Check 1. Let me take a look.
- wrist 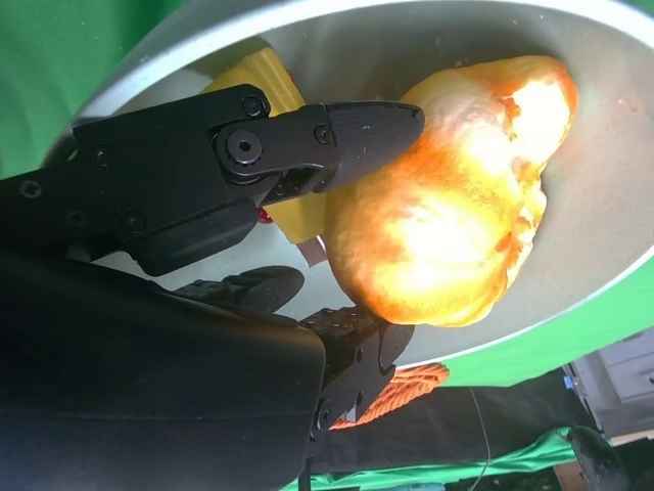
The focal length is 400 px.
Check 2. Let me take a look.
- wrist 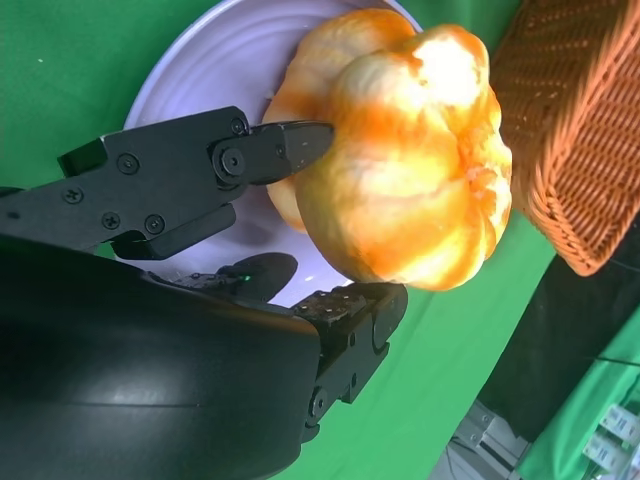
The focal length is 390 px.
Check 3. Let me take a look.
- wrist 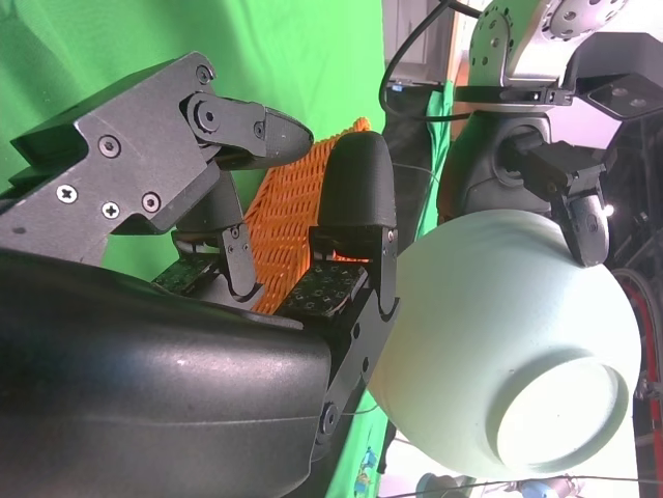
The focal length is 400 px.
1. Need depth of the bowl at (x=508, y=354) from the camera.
Roughly 8.4 in
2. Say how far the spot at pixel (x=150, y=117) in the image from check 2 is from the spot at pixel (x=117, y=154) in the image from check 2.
Roughly 2.7 in
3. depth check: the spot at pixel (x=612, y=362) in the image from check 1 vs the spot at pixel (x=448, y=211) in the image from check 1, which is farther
The spot at pixel (x=612, y=362) in the image from check 1
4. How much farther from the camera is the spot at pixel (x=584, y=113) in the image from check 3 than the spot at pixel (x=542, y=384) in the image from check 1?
50.0 in
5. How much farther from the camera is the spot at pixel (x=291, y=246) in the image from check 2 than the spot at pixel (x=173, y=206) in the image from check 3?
6.1 in
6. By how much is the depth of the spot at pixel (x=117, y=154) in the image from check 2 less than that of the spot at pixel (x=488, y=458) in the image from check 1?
31.7 in
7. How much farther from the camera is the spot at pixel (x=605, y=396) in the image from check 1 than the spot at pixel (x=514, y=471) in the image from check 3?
58.4 in
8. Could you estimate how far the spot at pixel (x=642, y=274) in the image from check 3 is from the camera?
Roughly 155.5 in
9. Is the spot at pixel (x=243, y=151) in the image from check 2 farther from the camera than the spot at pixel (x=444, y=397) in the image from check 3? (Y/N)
N
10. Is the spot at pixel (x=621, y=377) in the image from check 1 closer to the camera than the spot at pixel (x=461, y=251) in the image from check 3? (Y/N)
N
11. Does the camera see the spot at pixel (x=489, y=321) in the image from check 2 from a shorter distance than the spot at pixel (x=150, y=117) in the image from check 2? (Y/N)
N
